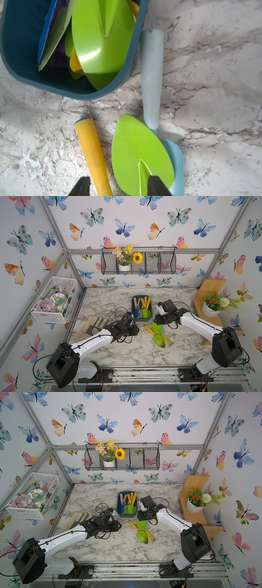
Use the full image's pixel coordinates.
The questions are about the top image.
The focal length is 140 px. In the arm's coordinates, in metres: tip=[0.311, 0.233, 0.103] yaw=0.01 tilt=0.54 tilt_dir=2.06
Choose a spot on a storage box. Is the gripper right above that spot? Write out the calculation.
Storage box: at (19, 32)
Spot straight below the gripper: (134, 150)
Error right in the picture ≈ -0.141 m
Error up in the picture ≈ 0.136 m
Picture right, in the arm's axes = (cos(yaw), sin(yaw)) = (cos(0.01), sin(0.01)) = (1.000, 0.010)
Picture up, in the arm's axes = (-sin(yaw), cos(yaw)) = (-0.010, 1.000)
Move = error right × picture right + error up × picture up = -0.141 × (1.000, 0.010) + 0.136 × (-0.010, 1.000) = (-0.142, 0.135) m
Target = tip + move = (0.311, 0.233) + (-0.142, 0.135) = (0.169, 0.368) m
Distance to move = √((-0.142)² + 0.135²) = 0.196 m
Lined up (within 0.02 m)? 0.196 ≥ 0.02, so no
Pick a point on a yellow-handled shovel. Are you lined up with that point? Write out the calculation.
Yellow-handled shovel: at (94, 159)
Spot straight below the gripper: (134, 150)
Error right in the picture ≈ -0.050 m
Error up in the picture ≈ -0.012 m
Picture right, in the arm's axes = (cos(yaw), sin(yaw)) = (cos(0.01), sin(0.01)) = (1.000, 0.010)
Picture up, in the arm's axes = (-sin(yaw), cos(yaw)) = (-0.010, 1.000)
Move = error right × picture right + error up × picture up = -0.050 × (1.000, 0.010) + (-0.012) × (-0.010, 1.000) = (-0.050, -0.013) m
Target = tip + move = (0.311, 0.233) + (-0.050, -0.013) = (0.261, 0.220) m
Distance to move = √((-0.050)² + (-0.013)²) = 0.052 m
Lined up (within 0.02 m)? 0.052 ≥ 0.02, so no
